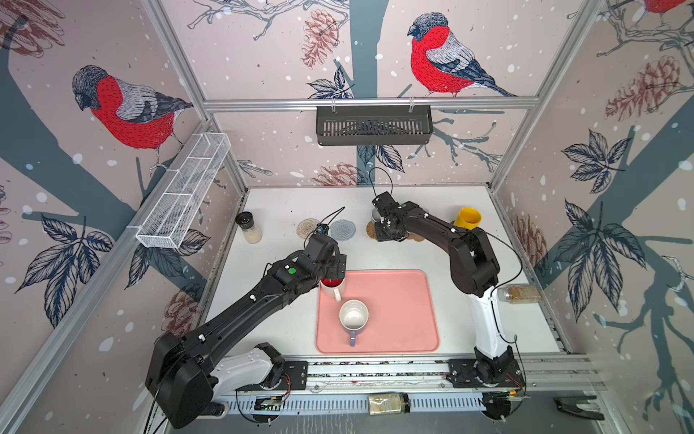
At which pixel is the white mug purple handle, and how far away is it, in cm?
(353, 315), 84.6 cm
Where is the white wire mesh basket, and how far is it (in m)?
(211, 148), 0.938 m
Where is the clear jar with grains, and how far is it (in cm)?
(522, 293), 85.0 cm
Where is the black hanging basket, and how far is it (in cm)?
(372, 126), 107.3 cm
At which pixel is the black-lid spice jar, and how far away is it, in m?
(244, 220), 0.974 m
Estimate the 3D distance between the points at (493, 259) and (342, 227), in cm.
60.9
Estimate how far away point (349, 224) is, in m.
1.092
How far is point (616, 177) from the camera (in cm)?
66.3
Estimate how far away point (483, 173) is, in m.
1.220
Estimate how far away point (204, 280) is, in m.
0.980
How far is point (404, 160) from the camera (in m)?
1.184
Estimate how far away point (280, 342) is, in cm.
80.8
